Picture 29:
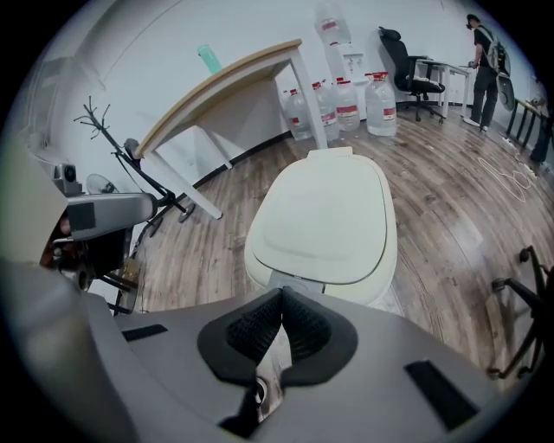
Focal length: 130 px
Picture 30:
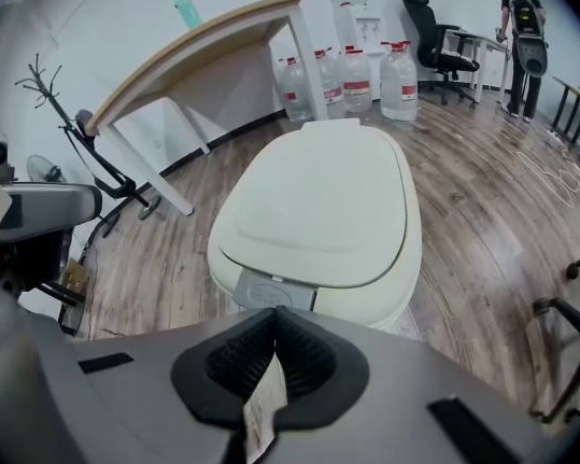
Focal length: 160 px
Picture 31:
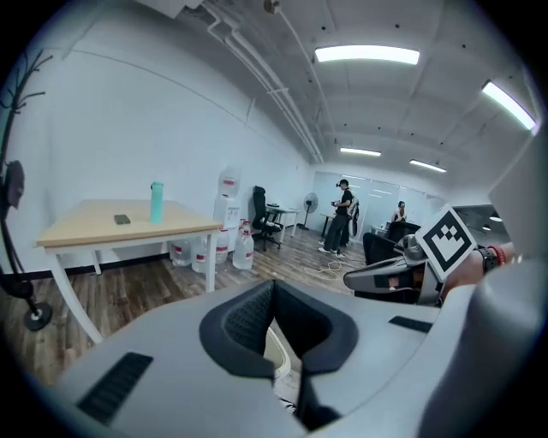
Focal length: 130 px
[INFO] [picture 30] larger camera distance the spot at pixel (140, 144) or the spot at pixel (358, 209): the spot at pixel (140, 144)
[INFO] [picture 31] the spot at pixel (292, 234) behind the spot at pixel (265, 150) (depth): 126.8 centimeters
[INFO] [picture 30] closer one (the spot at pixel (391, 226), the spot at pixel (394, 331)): the spot at pixel (391, 226)
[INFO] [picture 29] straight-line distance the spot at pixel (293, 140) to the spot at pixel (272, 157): 40.9 centimeters
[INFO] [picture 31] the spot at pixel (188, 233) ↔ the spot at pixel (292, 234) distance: 368.3 centimeters
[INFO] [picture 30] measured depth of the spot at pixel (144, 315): 66.1 centimeters
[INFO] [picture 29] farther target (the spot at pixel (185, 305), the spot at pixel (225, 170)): the spot at pixel (225, 170)
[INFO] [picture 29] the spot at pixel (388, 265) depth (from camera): 12.2 centimeters
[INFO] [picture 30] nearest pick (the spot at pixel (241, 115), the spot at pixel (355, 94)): the spot at pixel (355, 94)
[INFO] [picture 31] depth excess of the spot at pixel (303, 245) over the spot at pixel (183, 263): 198.2 centimeters
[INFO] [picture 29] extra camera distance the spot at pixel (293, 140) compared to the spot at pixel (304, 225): 131.1 centimeters
